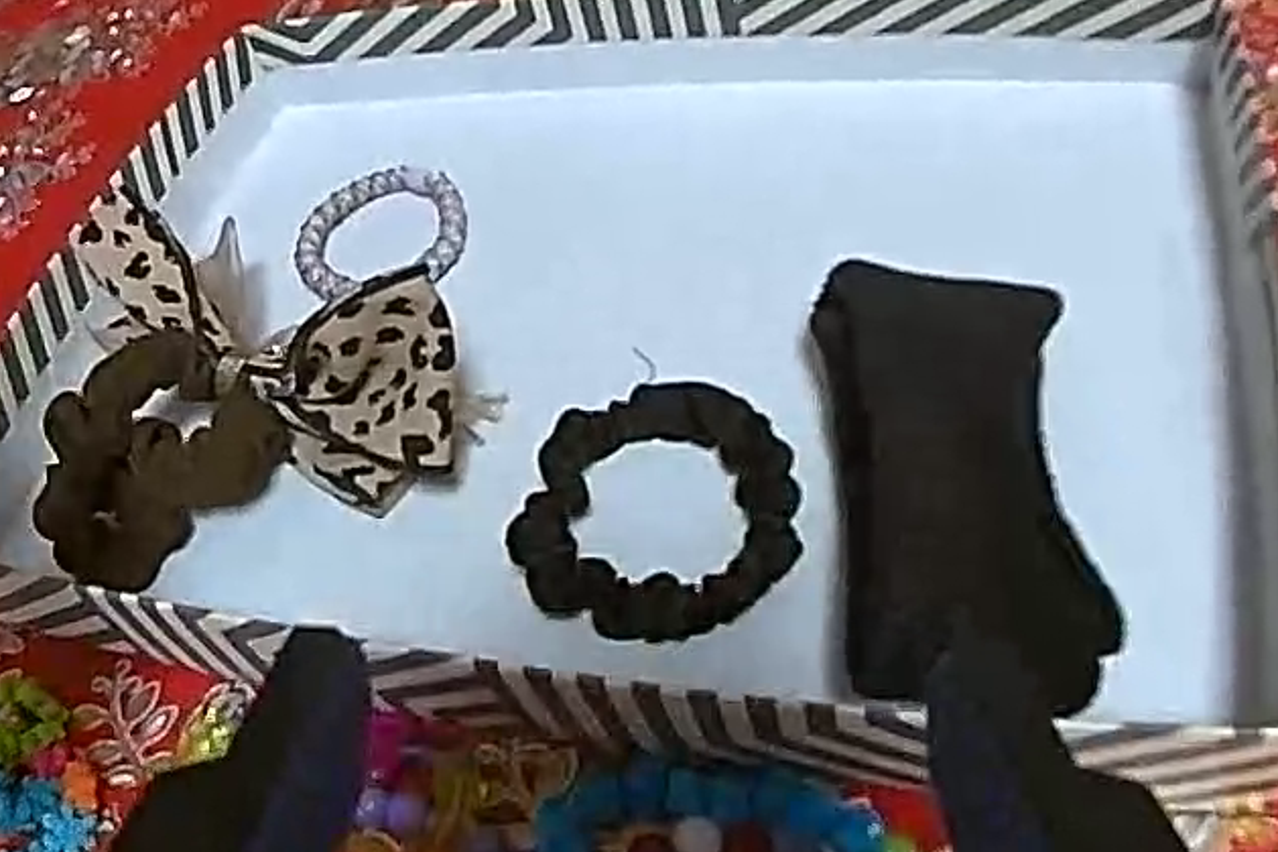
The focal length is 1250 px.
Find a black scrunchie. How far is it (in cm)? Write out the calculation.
Location: (675, 409)
Edges: (515, 561), (791, 471)
Size in pixels = sqrt((791 - 515)**2 + (561 - 471)**2) = 290 px
Real size ~ 6.3 cm
Distance from the camera = focal length * real size / size in pixels = 1250 * 6.3 / 290 = 27.2 cm
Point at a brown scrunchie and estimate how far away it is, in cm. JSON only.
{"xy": [122, 493], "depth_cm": 29.4}
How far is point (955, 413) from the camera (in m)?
0.232
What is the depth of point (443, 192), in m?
0.369
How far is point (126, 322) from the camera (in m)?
0.346
